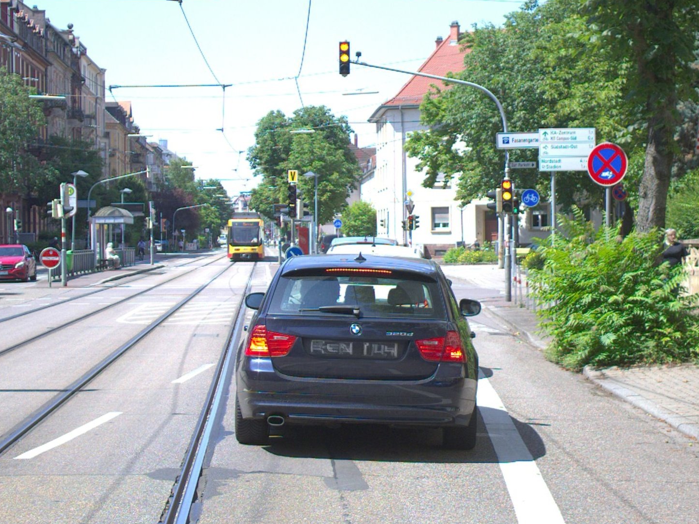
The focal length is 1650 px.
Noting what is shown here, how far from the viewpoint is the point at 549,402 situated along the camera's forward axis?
1667 centimetres

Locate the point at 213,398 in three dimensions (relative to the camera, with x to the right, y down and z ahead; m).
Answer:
(-1.33, 1.32, 16.14)

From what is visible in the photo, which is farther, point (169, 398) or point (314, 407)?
point (169, 398)

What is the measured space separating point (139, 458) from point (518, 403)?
19.2 ft

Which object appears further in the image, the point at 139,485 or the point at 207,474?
the point at 207,474

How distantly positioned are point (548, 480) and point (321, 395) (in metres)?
1.61

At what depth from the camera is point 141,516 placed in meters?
9.28

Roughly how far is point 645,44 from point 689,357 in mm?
3915

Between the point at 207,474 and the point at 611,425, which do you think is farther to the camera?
the point at 611,425

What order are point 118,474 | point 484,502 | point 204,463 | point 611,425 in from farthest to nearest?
point 611,425 → point 204,463 → point 118,474 → point 484,502

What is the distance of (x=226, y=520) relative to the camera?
9128 mm

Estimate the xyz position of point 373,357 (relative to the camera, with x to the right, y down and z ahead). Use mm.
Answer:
(169, 656, 11375)

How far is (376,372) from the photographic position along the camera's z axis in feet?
37.0

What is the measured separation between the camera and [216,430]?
44.8 ft

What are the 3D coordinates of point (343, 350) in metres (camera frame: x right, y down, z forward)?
(-0.04, 0.60, 11.34)

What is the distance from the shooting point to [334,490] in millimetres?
10192

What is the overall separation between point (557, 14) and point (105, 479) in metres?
49.7

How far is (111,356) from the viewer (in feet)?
71.2

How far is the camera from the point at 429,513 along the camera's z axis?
9.44 m

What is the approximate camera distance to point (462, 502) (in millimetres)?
9835

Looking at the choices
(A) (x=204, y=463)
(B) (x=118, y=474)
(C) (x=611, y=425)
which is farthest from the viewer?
(C) (x=611, y=425)

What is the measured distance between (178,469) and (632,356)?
10.3 m

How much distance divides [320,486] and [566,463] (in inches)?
92.4
